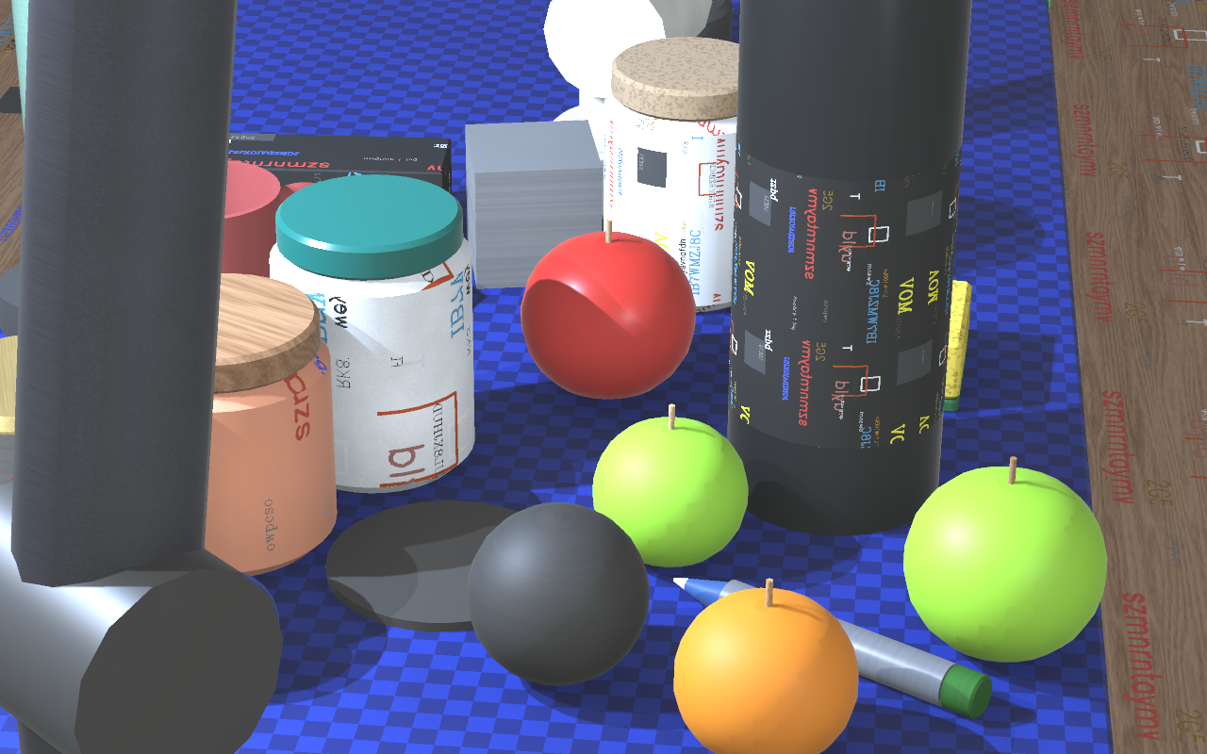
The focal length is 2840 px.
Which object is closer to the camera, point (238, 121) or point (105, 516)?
point (105, 516)

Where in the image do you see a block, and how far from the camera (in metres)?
(528,194), 1.325 metres

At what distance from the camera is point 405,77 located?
5.206 ft

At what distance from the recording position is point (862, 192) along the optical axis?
3.518ft

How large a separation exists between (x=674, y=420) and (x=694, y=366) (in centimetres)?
17.6

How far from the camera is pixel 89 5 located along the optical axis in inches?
29.51

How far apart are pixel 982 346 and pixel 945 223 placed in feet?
0.665

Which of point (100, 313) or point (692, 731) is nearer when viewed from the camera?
point (100, 313)

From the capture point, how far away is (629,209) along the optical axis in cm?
130.4

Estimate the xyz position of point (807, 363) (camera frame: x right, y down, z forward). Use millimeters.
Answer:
(80, -5, 1109)

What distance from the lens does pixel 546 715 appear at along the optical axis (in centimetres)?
102.6

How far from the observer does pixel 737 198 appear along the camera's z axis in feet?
3.648

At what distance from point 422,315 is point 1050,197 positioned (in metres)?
0.437

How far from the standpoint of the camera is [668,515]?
3.562 feet

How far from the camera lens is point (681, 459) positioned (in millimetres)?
1089

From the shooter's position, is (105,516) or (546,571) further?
(546,571)

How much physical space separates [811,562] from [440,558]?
0.480ft

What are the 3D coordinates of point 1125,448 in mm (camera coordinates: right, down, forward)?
(469, 64, 2548)
